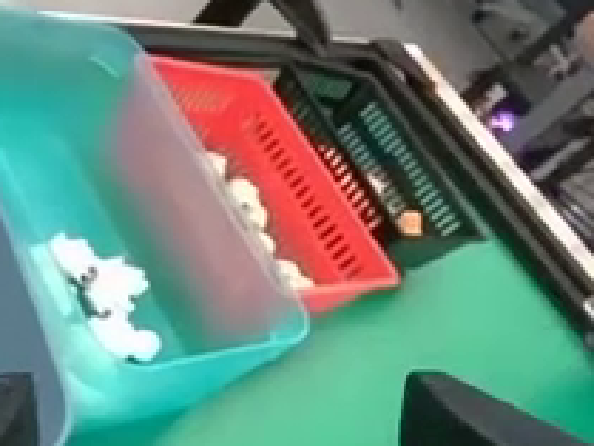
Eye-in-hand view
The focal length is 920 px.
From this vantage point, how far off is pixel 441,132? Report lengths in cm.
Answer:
Around 88 centimetres.
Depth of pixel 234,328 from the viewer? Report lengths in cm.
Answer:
Around 43 centimetres.
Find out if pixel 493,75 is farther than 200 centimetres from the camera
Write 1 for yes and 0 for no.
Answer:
1
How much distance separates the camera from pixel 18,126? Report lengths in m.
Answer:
Around 0.45 metres.
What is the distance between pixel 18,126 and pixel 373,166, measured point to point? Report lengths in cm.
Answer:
Around 31 centimetres.
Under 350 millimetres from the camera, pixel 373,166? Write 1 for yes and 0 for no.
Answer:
0
